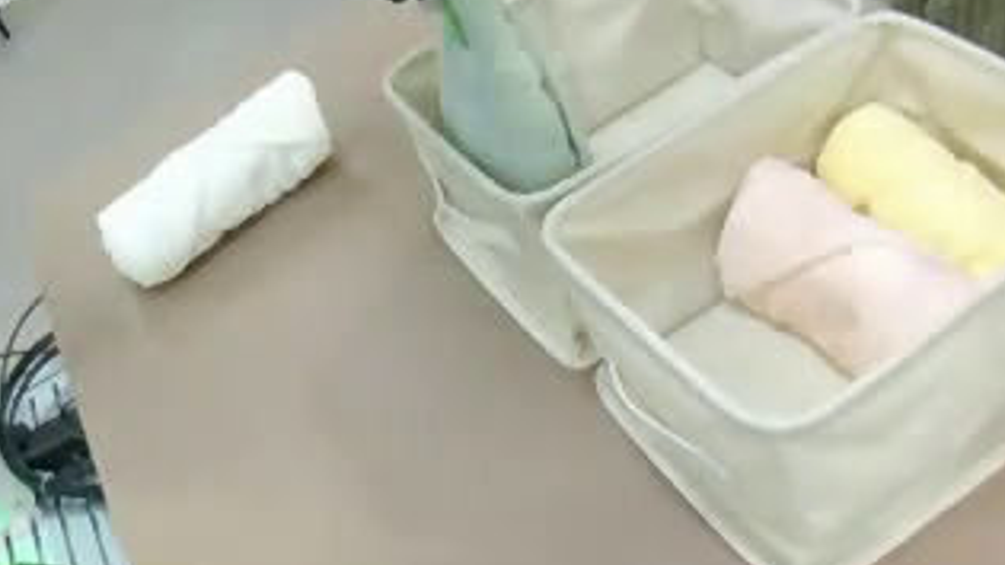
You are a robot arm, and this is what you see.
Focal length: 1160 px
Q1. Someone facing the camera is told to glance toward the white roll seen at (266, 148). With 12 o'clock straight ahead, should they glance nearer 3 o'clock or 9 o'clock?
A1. 3 o'clock.

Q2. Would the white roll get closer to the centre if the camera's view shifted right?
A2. No.

